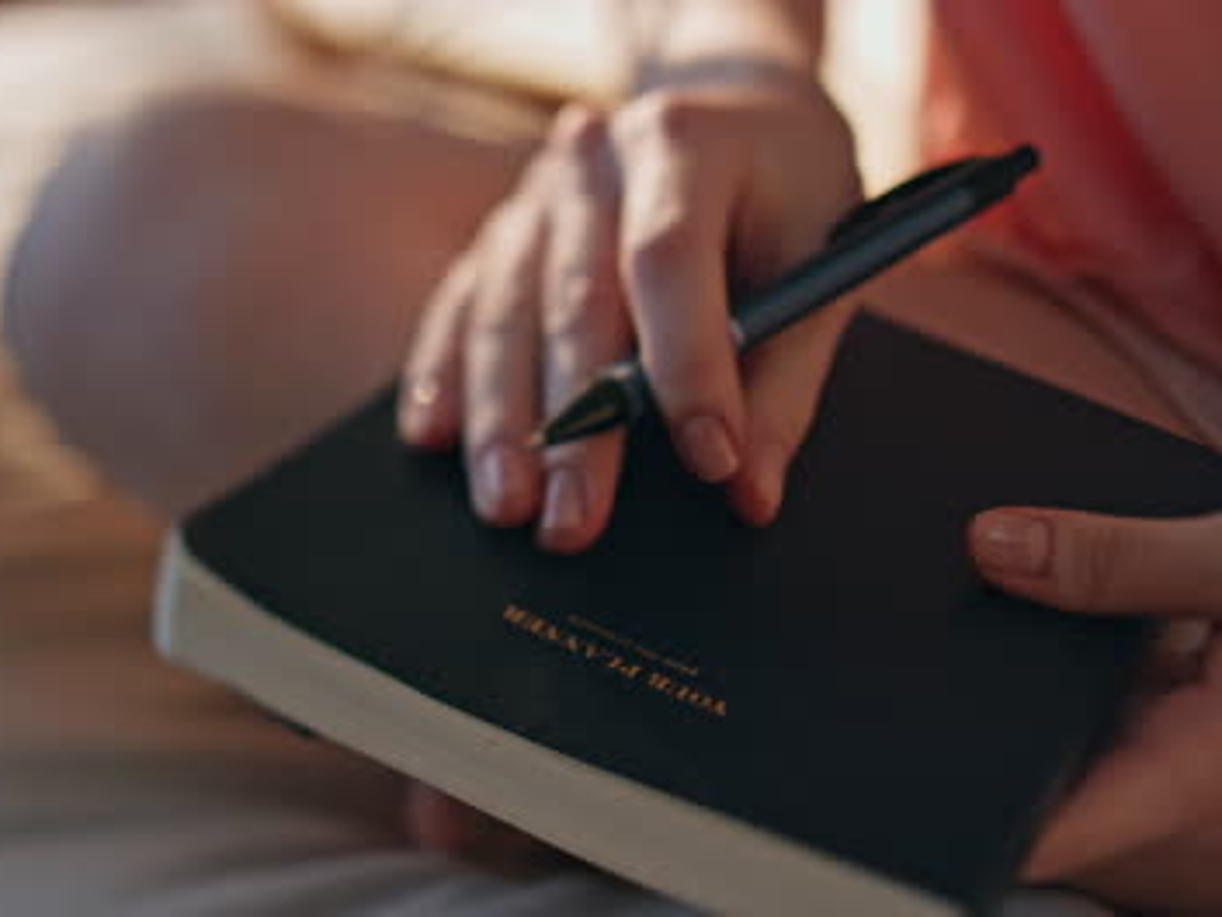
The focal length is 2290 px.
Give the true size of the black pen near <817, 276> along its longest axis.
roughly 13.2 centimeters
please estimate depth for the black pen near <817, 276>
roughly 51.5 centimeters
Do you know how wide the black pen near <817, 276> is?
roughly 1.0 centimeters
